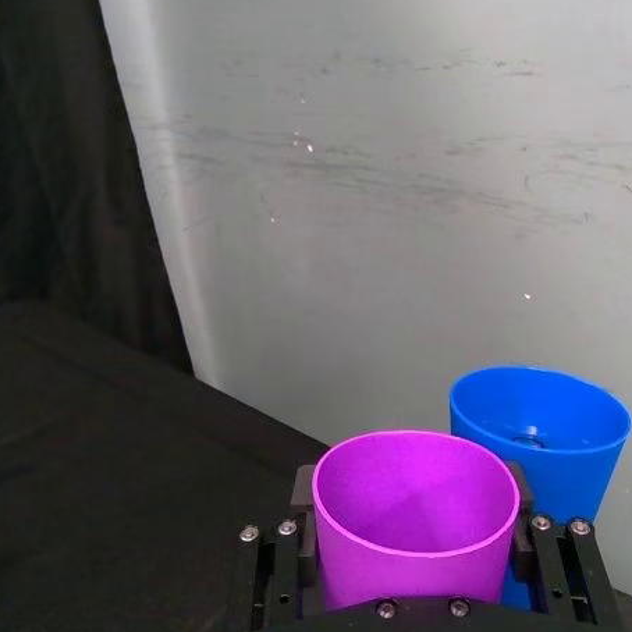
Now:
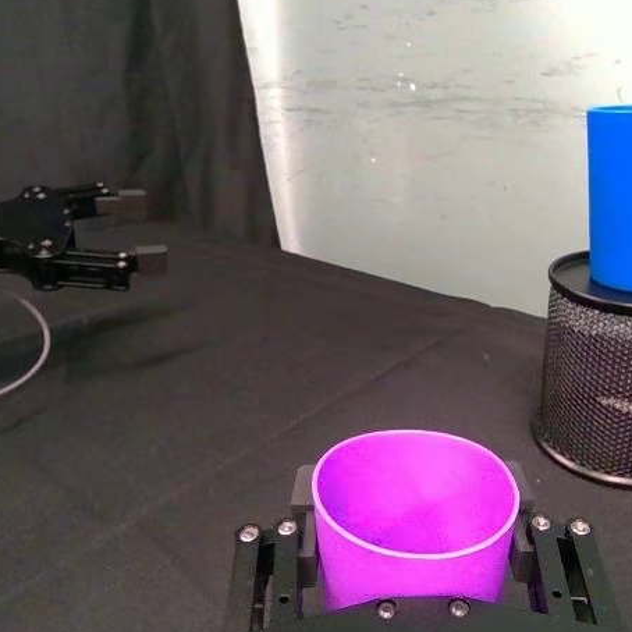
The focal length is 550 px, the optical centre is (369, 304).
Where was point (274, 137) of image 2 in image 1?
[167, 183]
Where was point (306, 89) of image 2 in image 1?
[198, 136]
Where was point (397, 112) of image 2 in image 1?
[295, 172]
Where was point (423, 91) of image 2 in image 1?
[321, 154]
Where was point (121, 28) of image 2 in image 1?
out of view
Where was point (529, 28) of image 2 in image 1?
[431, 101]
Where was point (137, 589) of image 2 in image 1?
out of view
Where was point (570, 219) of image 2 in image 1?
[478, 306]
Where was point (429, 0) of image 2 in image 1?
[323, 57]
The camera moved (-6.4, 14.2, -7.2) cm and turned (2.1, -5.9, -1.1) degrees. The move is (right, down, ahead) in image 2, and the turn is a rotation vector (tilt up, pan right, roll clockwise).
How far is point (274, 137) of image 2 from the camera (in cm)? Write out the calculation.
In image 1: (167, 183)
Lens distortion: small
Corrected for the turn = (167, 183) rotated by (-2.1, 5.9, 1.1) degrees = (232, 204)
Disparity in y = 204 - 137 = 67 px
Pixels from centre = 204 - 304 = -100 px
Depth = (focal length × move down - pixels from centre × move ahead) / disparity = (550 × 14.2 - (-100) × (-7.2)) / 67 = (7810 - 720) / 67 = 7090 / 67 = 105.8 cm
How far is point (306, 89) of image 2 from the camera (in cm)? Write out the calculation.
In image 1: (198, 136)
Lens distortion: small
Corrected for the turn = (198, 136) rotated by (-2.1, 5.9, 1.1) degrees = (263, 159)
Disparity in y = 159 - 89 = 70 px
Pixels from centre = 159 - 304 = -145 px
Depth = (focal length × move down - pixels from centre × move ahead) / disparity = (550 × 14.2 - (-145) × (-7.2)) / 70 = (7810 - 1044) / 70 = 6766 / 70 = 96.7 cm
